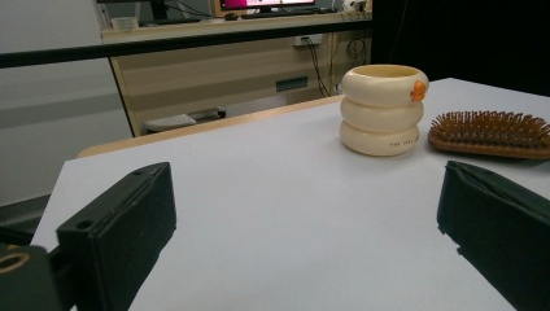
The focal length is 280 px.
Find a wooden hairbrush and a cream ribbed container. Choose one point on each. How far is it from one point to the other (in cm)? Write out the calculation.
Wooden hairbrush: at (492, 132), depth ≈ 33.8 cm
Cream ribbed container: at (384, 88), depth ≈ 31.5 cm
Offset in the image plane ≈ 14.8 cm
Depth offset = 33.8 - 31.5 = 2.3 cm
Total distance = sqrt(offset in the image plane^2 + depth offset^2) = sqrt(14.8^2 + 2.3^2) = 15.0 cm
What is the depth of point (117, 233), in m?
0.06
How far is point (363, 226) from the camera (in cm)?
25.1
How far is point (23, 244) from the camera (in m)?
1.07
